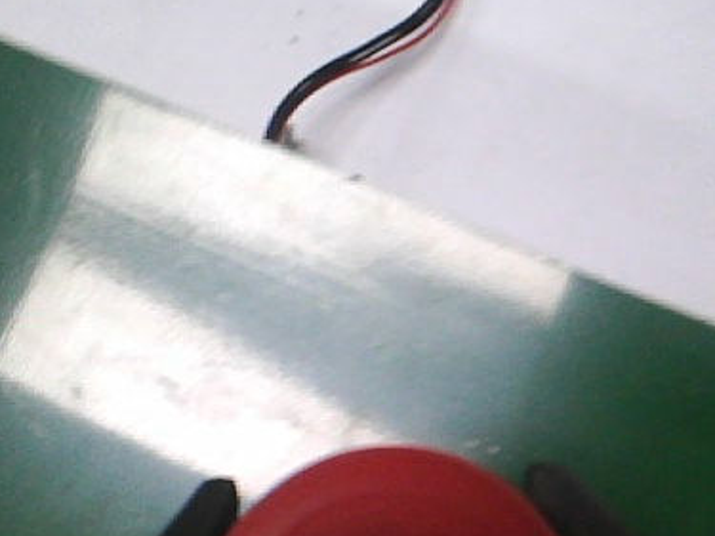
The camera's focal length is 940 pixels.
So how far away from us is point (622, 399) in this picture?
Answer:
0.177 m
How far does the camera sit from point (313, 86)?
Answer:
0.254 m
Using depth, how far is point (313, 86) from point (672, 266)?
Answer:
0.108 m
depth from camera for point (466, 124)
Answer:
0.269 m
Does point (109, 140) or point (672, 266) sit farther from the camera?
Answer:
Point (672, 266)
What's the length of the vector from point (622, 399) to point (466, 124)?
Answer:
0.115 m
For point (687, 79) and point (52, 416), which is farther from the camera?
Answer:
Point (687, 79)
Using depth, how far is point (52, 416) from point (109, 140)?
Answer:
0.057 m
